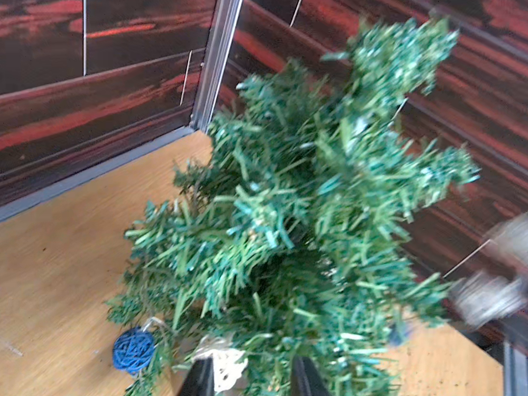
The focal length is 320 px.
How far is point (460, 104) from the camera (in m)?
0.469
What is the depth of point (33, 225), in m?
0.447
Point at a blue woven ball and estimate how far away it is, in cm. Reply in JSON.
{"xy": [135, 346], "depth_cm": 24.2}
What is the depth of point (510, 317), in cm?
55.2
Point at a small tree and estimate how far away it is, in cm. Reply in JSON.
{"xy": [270, 262], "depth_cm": 20.8}
